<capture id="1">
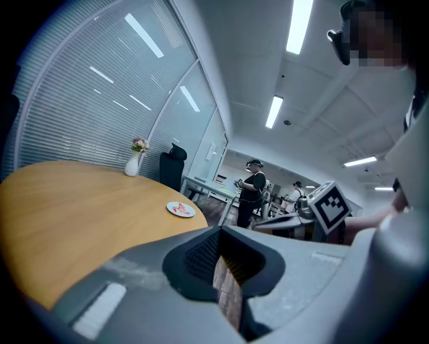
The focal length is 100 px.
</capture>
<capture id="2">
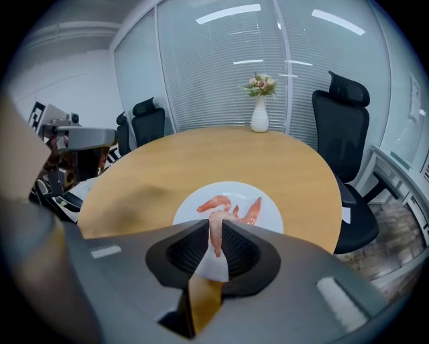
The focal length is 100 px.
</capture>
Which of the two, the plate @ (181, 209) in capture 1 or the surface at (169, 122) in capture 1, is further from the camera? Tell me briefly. The surface at (169, 122) in capture 1 lies farther out.
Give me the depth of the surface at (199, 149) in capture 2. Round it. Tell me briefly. 41 cm, roughly.
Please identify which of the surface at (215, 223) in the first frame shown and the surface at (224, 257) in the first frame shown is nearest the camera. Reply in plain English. The surface at (224, 257) in the first frame shown, I think.
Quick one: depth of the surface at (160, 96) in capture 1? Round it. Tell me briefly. 86 cm from the camera.
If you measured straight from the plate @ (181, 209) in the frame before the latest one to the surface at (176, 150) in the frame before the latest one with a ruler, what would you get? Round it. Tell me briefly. Close to 90 cm.
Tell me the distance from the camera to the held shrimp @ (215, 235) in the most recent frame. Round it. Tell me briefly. 10 cm from the camera.
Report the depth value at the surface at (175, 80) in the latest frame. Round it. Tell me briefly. It's 75 cm away.
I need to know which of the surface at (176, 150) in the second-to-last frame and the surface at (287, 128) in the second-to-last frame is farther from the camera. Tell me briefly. That's the surface at (287, 128) in the second-to-last frame.
